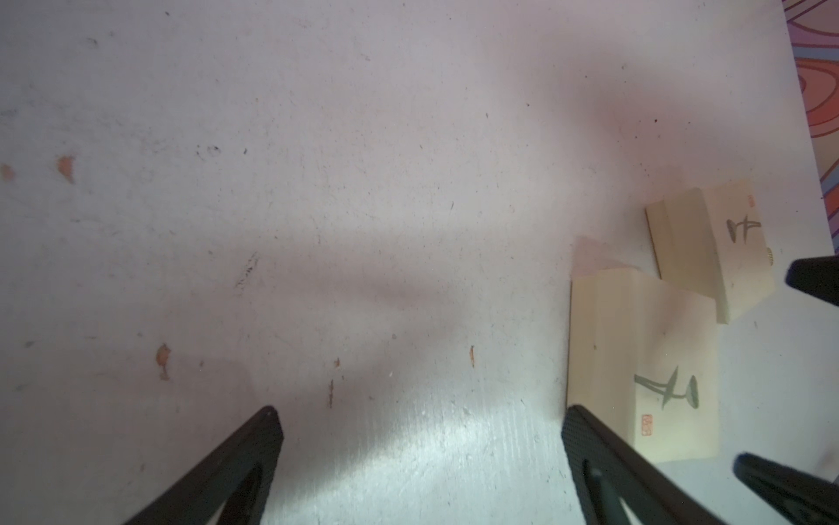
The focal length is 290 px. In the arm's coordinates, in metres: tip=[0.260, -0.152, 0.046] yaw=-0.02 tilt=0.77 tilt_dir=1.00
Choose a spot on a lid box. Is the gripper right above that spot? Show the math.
Lid box: pixel (645, 364)
Where the gripper would land: (383, 397)
Error right in the image ≈ 0.122 m
Error up in the image ≈ 0.008 m
Image right, in the arm's axes = (cos(yaw), sin(yaw)) = (cos(-0.02), sin(-0.02)) = (1.000, -0.020)
Image up, in the arm's axes = (-sin(yaw), cos(yaw)) = (0.020, 1.000)
Move = error right × image right + error up × image up = 0.122 × (1.000, -0.020) + 0.008 × (0.020, 1.000) = (0.122, 0.006) m
Goal = tip + move = (0.260, -0.152) + (0.122, 0.006) = (0.382, -0.146) m
Distance to move = √(0.122² + 0.006²) = 0.122 m
Lined up (within 0.02 m)? 0.122 ≥ 0.02, so no
